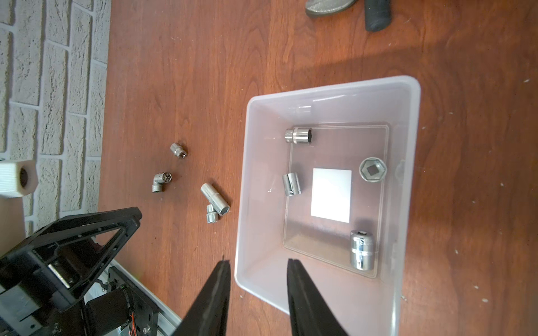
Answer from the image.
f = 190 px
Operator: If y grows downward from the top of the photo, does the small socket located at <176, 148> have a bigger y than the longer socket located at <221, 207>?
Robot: No
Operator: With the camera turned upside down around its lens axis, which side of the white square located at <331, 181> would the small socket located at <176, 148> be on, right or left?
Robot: Right
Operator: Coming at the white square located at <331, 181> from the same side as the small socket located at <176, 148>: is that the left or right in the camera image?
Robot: Left
